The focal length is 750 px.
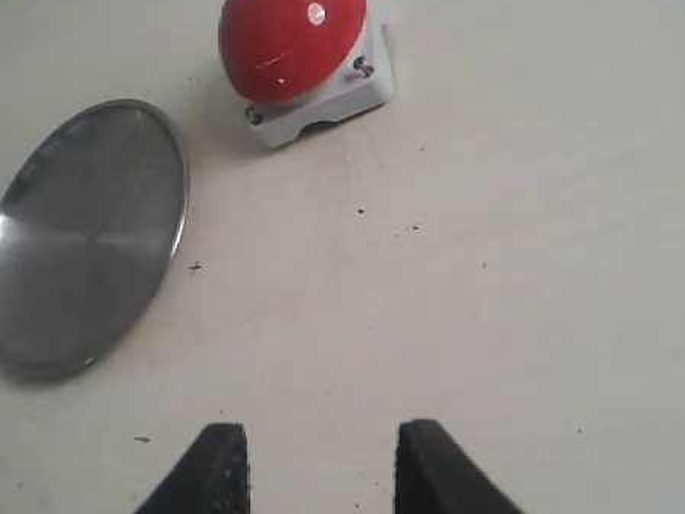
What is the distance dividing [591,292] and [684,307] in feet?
0.120

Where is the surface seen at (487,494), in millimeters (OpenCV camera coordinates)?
(18, 29, 93)

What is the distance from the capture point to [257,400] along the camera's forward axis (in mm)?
401

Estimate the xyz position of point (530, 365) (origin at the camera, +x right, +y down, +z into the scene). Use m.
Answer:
(0.081, 0.047, 0.329)

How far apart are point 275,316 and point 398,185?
9.9cm

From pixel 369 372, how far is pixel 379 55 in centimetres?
17.4

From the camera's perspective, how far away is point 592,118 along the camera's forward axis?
357mm

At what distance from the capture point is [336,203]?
421 mm

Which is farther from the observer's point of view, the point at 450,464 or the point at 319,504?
the point at 319,504

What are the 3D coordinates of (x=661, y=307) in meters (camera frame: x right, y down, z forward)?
(0.128, 0.020, 0.310)

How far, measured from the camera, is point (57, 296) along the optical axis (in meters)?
0.519

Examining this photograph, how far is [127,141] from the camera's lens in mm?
531

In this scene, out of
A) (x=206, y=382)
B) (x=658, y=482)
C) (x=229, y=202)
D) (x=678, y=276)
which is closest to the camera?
(x=658, y=482)

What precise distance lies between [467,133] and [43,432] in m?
0.328

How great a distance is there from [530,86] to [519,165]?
44 mm

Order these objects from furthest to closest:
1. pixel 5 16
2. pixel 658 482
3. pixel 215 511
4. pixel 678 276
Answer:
pixel 5 16 → pixel 678 276 → pixel 658 482 → pixel 215 511

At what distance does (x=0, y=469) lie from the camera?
49.3cm

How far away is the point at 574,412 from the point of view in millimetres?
313

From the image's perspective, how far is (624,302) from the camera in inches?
12.53

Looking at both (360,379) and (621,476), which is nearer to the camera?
(621,476)

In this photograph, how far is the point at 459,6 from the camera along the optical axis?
42.4cm

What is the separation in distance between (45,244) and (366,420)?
1.008ft

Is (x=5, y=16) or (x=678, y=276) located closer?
(x=678, y=276)
